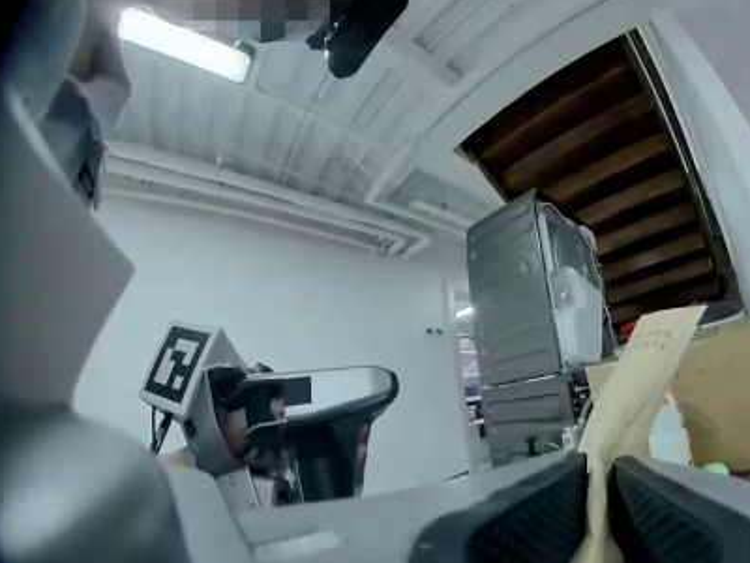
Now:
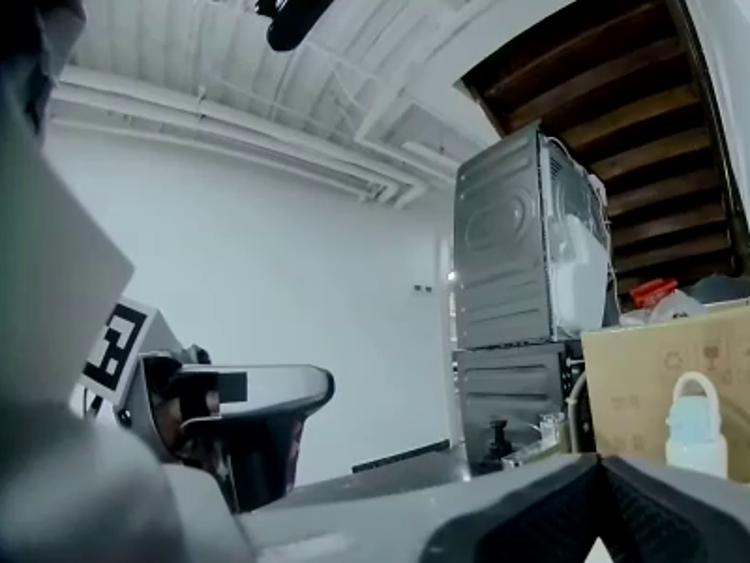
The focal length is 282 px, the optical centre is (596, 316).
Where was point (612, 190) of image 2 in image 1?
[600, 232]
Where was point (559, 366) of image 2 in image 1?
[569, 393]
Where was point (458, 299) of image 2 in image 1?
[478, 344]
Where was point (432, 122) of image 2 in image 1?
[433, 182]
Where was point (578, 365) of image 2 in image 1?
[584, 390]
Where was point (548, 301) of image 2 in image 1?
[556, 341]
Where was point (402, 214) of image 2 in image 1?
[410, 264]
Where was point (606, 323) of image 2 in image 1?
[604, 355]
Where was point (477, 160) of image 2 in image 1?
[483, 223]
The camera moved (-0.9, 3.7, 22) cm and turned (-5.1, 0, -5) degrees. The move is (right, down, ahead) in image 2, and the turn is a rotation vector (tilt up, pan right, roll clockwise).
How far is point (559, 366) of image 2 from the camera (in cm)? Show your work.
Same point in image 1: (569, 393)
Lens distortion: small
With the camera's turn undone = (569, 393) rotated by (5.1, 0, 5) degrees = (564, 364)
Disparity in x = 564 - 559 = 5 px, too small to triangulate
Depth by eye ≈ 86.6 cm
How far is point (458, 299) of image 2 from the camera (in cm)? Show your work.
Same point in image 1: (478, 344)
Lens distortion: too large to triangulate
Depth by eye ≈ 108.1 cm
